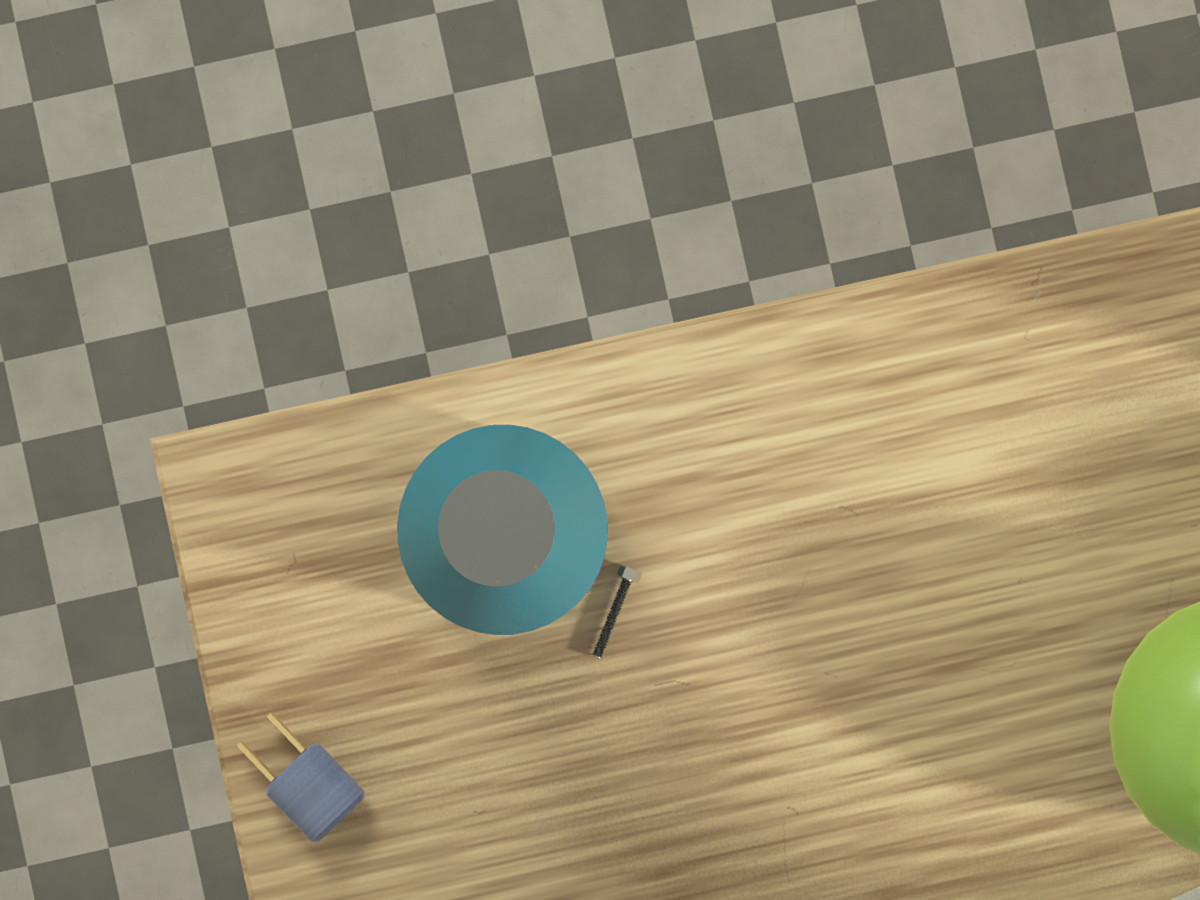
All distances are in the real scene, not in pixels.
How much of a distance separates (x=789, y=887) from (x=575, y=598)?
15.8 centimetres

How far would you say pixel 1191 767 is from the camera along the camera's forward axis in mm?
900

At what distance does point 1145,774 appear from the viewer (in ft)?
2.996

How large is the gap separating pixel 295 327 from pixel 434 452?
3.296 feet

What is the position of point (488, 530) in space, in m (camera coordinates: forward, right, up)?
(0.812, -0.029, -0.021)

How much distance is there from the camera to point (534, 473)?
0.839m

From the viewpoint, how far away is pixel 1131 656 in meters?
0.935

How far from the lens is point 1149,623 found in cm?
96.9

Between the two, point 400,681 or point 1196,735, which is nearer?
point 1196,735

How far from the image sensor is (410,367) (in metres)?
1.852

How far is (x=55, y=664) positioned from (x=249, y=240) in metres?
0.274

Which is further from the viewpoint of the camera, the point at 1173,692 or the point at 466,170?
the point at 466,170

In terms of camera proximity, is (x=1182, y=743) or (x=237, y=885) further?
(x=237, y=885)

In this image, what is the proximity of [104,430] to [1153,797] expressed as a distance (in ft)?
3.434

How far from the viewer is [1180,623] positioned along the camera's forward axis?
3.022ft

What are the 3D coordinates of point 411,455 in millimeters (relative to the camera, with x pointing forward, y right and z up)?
(971, -58, -2)

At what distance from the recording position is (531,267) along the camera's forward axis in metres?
1.853
